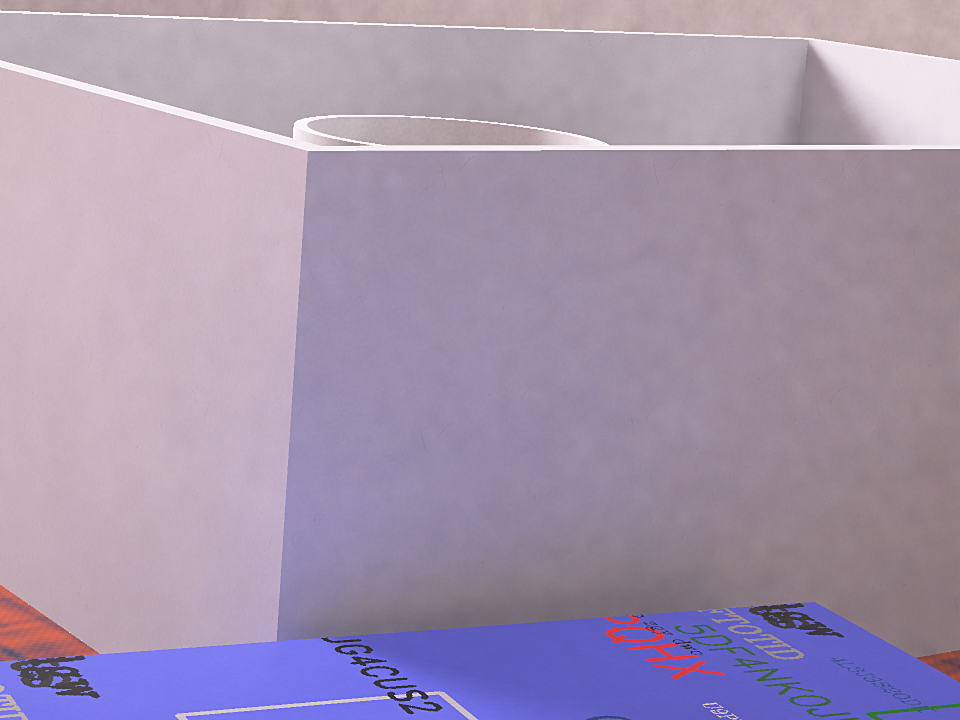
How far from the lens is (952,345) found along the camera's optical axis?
542 mm

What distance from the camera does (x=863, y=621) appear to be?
54.4 cm

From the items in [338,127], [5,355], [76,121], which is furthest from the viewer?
[338,127]

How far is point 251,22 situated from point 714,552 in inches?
12.18

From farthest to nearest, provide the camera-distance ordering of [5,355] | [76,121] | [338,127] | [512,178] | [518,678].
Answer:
[338,127], [5,355], [76,121], [512,178], [518,678]

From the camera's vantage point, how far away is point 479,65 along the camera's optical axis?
0.81 metres

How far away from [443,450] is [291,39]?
1.072 feet

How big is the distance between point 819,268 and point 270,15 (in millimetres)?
3750

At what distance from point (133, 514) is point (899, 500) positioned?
0.17 meters

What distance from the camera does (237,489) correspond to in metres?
0.46

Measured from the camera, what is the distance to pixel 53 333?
0.53 m

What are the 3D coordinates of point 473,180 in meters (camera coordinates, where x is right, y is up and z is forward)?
(-0.001, 0.034, 0.456)

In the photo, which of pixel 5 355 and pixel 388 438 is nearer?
pixel 388 438

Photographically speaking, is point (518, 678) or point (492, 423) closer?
point (518, 678)

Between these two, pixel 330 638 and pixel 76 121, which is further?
pixel 76 121

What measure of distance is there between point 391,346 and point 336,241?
0.03m

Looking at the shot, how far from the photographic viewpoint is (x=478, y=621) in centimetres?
47.9

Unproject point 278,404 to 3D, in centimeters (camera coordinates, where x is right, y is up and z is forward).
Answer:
(-3.8, -0.8, 44.7)

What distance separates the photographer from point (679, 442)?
19.70 inches

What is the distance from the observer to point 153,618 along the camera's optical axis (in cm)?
49.4

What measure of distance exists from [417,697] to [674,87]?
477 millimetres

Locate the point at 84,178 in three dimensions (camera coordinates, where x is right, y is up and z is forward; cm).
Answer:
(-8.5, 3.9, 50.9)

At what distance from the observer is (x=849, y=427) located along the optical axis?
1.734 ft
